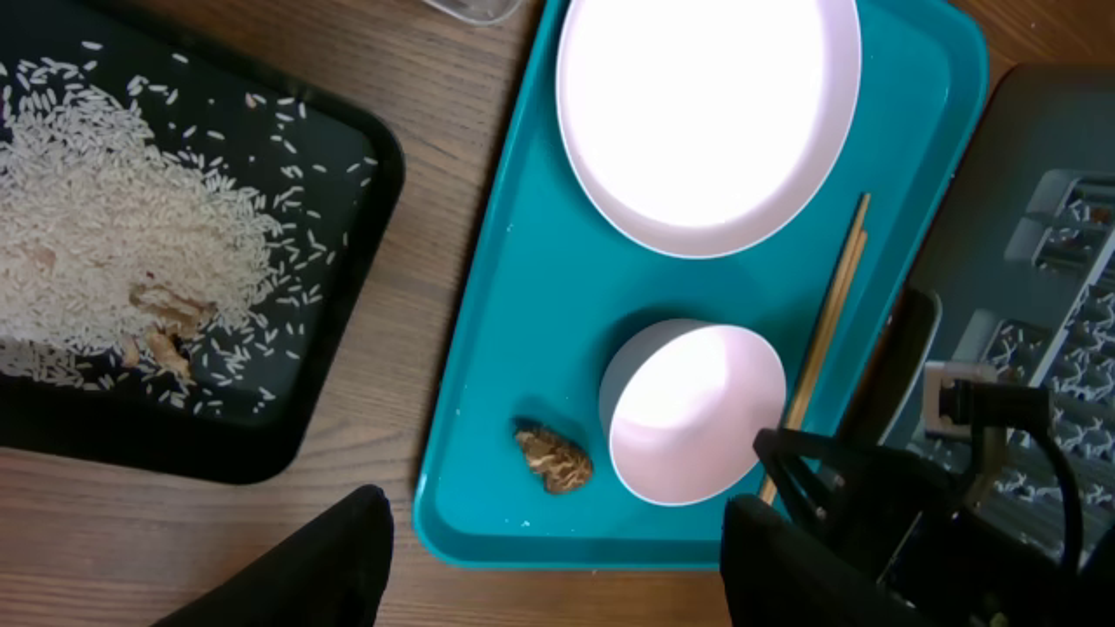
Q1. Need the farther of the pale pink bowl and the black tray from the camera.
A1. pale pink bowl

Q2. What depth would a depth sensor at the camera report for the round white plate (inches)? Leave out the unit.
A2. 13

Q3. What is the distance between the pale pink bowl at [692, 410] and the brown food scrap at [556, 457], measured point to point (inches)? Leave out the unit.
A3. 4

